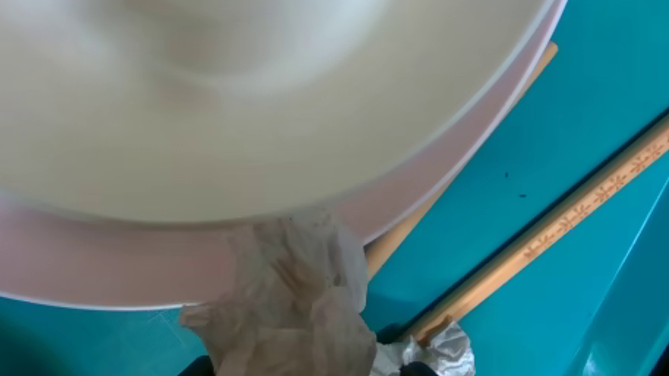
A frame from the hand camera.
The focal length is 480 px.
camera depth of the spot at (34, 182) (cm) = 7
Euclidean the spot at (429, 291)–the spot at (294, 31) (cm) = 8
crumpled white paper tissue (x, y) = (283, 344)
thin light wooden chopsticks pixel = (605, 183)
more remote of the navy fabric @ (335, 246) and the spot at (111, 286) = Not found
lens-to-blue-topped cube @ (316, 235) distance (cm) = Not visible
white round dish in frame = 1
